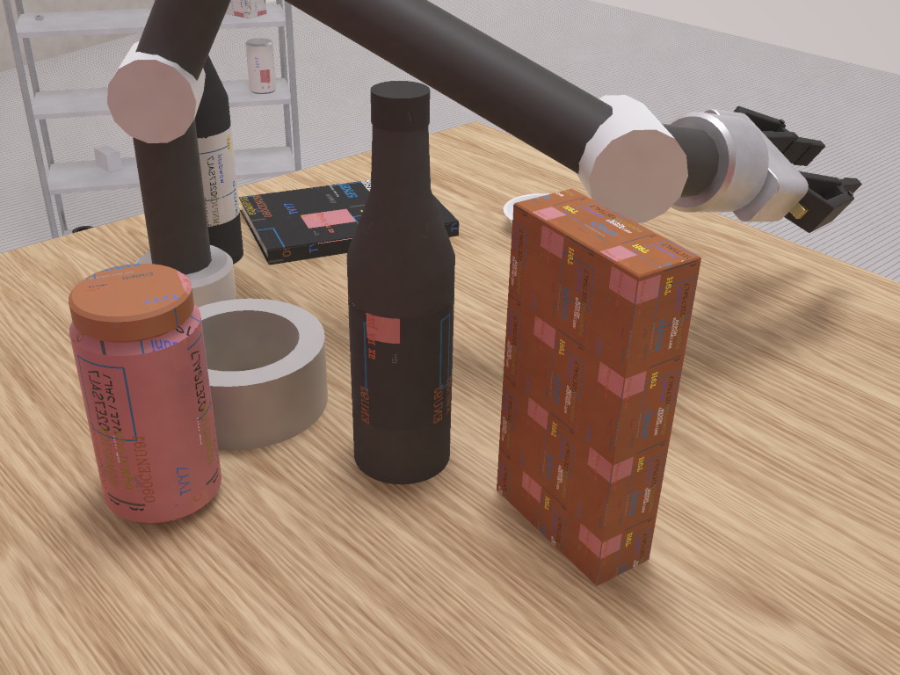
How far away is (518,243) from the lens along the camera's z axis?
48.9 centimetres

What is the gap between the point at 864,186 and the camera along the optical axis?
11.410ft

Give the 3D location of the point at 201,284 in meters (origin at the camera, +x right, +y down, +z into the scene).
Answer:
(-0.185, -0.040, 0.726)

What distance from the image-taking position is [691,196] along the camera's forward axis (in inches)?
24.93

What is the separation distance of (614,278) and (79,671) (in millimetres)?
312

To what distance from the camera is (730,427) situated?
2.099ft

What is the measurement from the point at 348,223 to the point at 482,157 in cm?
24.2

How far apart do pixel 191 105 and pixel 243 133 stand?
3.286 metres

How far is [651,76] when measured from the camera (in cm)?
459.7

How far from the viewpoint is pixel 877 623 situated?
49.8cm

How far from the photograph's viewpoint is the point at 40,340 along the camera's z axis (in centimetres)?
71.4

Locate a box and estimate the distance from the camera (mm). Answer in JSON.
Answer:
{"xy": [591, 376], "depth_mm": 468}

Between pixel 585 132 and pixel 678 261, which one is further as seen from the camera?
pixel 585 132

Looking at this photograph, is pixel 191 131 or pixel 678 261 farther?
pixel 191 131

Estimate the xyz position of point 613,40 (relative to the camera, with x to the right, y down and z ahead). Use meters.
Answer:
(0.864, -1.572, 5.153)

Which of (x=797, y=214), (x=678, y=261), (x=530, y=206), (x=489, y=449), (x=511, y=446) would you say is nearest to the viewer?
(x=678, y=261)

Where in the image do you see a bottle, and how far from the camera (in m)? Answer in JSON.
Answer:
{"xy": [401, 300], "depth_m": 0.518}

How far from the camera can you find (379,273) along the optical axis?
0.513 m

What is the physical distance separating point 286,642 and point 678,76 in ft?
14.783
